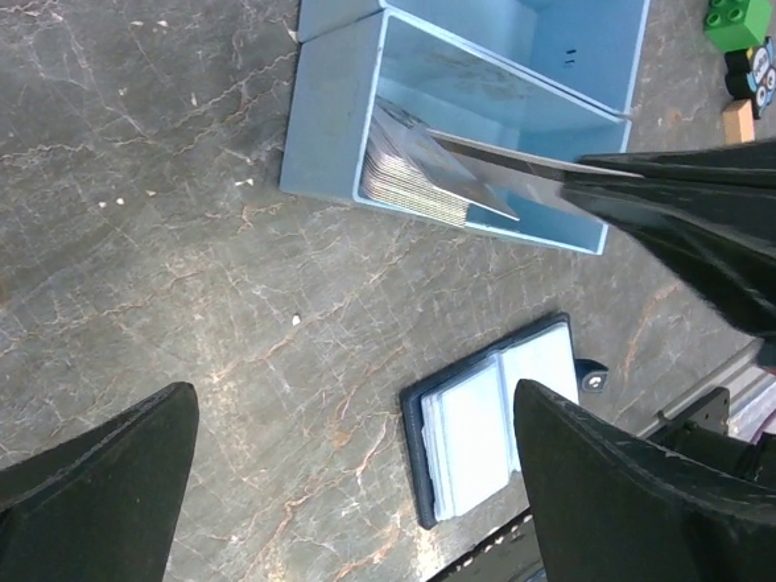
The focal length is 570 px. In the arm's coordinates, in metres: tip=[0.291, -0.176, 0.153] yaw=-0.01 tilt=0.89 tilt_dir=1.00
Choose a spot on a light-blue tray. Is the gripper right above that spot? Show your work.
Light-blue tray: at (403, 73)
Where the gripper would land: (186, 317)
Gap right in the picture ≈ 0.108 m
Gap up in the picture ≈ 0.117 m
Picture right, in the arm's axes = (cos(yaw), sin(yaw)) = (cos(-0.01), sin(-0.01)) = (1.000, -0.010)
Picture up, in the arm's axes = (-sin(yaw), cos(yaw)) = (0.010, 1.000)
Move = gap right × picture right + gap up × picture up = 0.108 × (1.000, -0.010) + 0.117 × (0.010, 1.000) = (0.109, 0.116) m
Target = tip + move = (0.291, -0.176) + (0.109, 0.116) = (0.400, -0.060) m
Distance to move = √(0.109² + 0.116²) = 0.159 m
Lined up (within 0.02 m)? 0.159 ≥ 0.02, so no
